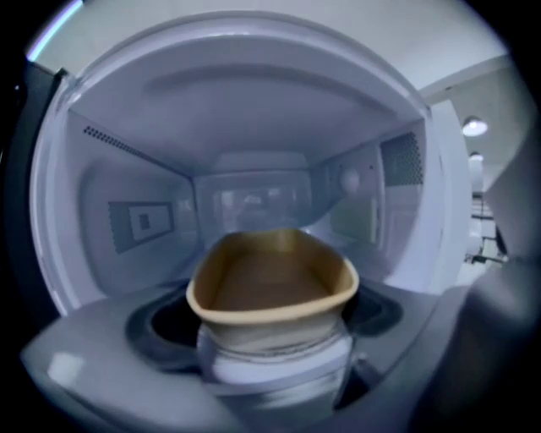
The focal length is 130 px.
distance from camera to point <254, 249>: 0.15 metres
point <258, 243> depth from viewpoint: 0.15 metres
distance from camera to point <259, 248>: 0.15 metres
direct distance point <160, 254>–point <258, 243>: 0.16 metres
